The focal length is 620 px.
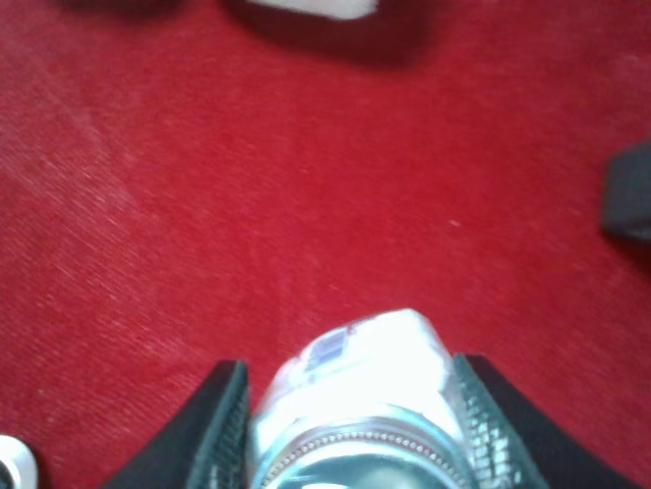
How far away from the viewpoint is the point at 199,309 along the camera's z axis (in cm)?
26.9

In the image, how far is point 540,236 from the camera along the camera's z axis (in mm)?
278

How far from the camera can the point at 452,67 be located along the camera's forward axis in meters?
0.283

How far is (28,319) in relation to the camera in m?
0.266

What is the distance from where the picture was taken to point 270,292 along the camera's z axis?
27.0 cm

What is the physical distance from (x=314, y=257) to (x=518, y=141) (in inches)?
4.17

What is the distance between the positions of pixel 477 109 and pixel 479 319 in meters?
0.094

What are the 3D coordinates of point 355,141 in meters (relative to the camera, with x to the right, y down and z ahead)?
(0.013, -0.047, 0.278)

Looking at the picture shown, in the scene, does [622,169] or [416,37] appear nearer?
[622,169]

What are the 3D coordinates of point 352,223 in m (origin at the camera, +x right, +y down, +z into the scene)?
(0.011, -0.010, 0.275)

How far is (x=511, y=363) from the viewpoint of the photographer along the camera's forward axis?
273 millimetres

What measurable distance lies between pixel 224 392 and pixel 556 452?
0.050 m

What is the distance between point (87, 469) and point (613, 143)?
27.0cm

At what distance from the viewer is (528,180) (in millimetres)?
280

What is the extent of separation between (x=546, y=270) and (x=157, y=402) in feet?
0.587

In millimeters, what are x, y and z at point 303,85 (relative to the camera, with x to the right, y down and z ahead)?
(-11, -72, 280)

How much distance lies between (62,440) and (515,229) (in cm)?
21.5

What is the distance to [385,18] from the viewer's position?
28.4 centimetres

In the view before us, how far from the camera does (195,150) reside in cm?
27.5
